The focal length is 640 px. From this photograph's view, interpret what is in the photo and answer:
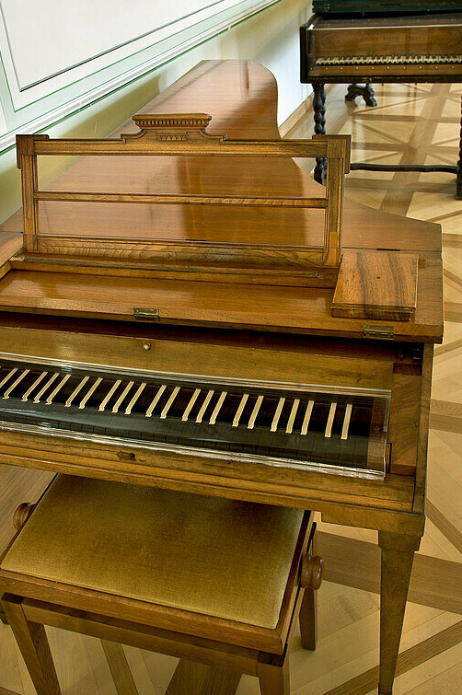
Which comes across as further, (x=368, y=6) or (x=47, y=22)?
(x=368, y=6)

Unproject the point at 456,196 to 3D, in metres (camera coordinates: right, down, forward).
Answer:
(1.24, -0.83, 3.50)

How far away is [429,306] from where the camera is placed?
1090 mm

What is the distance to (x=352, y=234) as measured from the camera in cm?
133

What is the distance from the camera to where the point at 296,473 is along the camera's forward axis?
1.07m

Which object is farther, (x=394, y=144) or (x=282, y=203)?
(x=394, y=144)

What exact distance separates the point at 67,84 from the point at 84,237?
37.0 inches

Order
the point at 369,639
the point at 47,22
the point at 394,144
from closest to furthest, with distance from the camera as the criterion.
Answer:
the point at 369,639 → the point at 47,22 → the point at 394,144

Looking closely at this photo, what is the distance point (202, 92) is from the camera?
2401 millimetres

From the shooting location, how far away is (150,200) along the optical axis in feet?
4.02

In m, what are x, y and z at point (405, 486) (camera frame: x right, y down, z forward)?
(0.27, 0.21, 1.01)

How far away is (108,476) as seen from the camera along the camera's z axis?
1.20 m

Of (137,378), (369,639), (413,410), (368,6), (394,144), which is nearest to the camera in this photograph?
(413,410)

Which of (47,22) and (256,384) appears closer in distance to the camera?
(256,384)

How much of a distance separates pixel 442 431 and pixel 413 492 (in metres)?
1.13

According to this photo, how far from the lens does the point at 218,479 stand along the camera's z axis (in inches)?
44.0

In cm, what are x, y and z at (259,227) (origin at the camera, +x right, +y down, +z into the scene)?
(6, -26, 136)

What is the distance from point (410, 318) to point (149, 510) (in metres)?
0.61

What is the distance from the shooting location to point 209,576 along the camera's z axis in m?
1.12

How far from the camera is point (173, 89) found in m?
2.44

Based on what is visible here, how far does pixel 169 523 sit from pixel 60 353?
39 centimetres

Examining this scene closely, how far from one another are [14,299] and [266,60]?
3.20 meters

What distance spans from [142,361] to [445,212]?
2.61 meters
